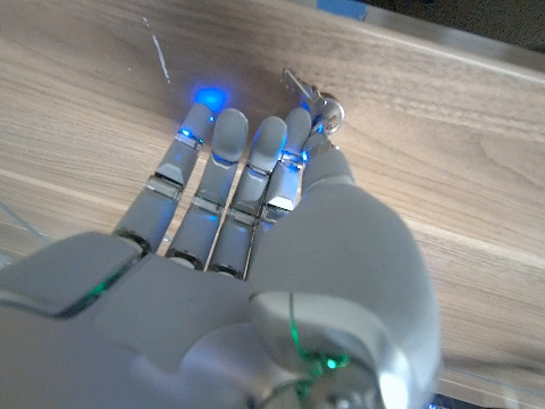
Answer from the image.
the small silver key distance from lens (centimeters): 13.9
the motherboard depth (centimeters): not found
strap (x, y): not found
